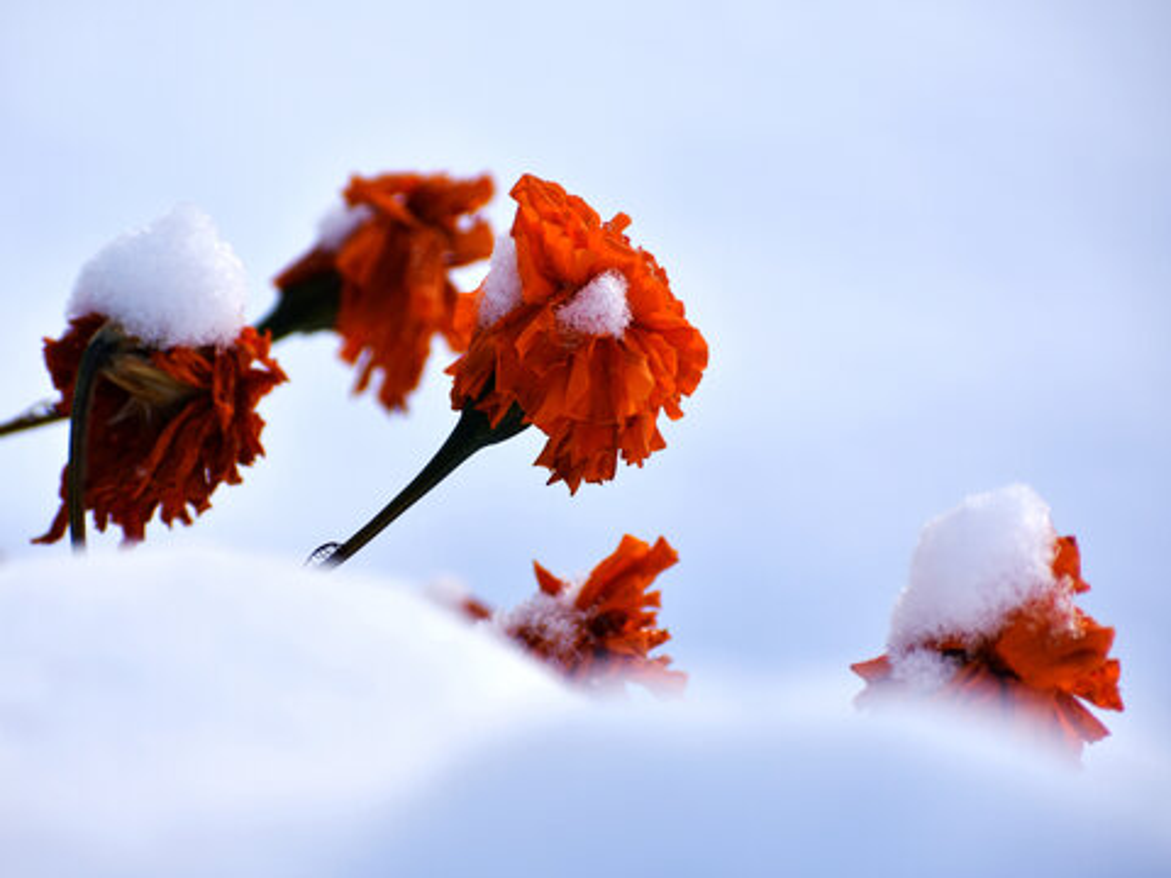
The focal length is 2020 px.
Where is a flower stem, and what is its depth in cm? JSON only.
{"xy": [84, 428], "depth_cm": 31.5}
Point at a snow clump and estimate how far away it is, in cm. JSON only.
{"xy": [167, 284], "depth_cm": 32.8}
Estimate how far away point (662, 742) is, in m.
0.21
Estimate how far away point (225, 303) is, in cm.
33.0
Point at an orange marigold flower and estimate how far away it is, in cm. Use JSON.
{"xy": [579, 337], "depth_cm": 29.1}
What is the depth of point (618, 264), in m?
0.30
